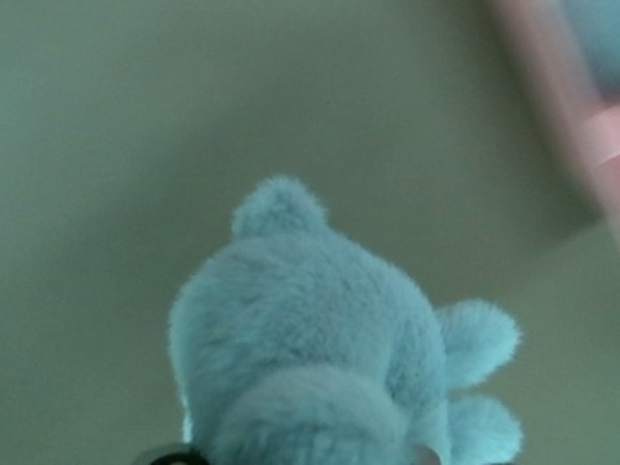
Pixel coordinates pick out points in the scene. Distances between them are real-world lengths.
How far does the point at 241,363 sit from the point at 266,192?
5.5cm

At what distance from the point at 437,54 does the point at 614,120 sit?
125 millimetres

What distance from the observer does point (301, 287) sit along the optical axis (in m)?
0.142

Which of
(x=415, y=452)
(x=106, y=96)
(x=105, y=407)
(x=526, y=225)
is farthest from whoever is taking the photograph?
(x=105, y=407)

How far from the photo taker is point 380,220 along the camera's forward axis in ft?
1.373

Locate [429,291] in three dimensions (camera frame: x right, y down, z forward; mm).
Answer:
(81, 39, 444)

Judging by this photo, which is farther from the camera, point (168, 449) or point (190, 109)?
point (168, 449)

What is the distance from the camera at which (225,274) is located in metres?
0.150

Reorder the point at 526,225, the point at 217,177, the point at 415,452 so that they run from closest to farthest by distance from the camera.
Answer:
the point at 415,452 → the point at 217,177 → the point at 526,225

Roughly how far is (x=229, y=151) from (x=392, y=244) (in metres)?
0.122

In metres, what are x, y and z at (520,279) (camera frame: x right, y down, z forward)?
(0.144, 0.032, 0.444)

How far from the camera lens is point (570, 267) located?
1.449 feet

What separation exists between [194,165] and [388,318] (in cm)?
27.5

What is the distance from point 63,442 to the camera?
1.585ft

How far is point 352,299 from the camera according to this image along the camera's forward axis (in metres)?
0.141

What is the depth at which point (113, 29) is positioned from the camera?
35.7 centimetres

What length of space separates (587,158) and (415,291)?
0.995 feet

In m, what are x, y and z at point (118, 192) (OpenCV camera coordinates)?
(-0.117, -0.025, 0.401)

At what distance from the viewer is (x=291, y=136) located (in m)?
0.390

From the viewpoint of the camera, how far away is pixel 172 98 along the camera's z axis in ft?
1.235

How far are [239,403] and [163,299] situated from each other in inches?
12.67

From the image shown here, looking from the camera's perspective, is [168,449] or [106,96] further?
[168,449]
